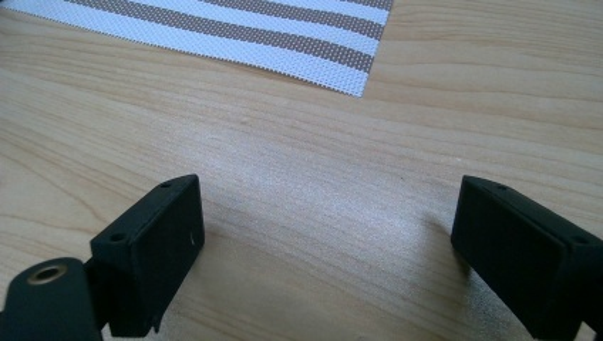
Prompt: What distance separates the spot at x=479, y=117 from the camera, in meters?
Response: 0.127 m

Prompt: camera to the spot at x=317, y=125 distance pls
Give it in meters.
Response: 0.124 m

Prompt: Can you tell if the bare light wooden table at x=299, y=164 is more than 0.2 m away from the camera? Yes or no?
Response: no

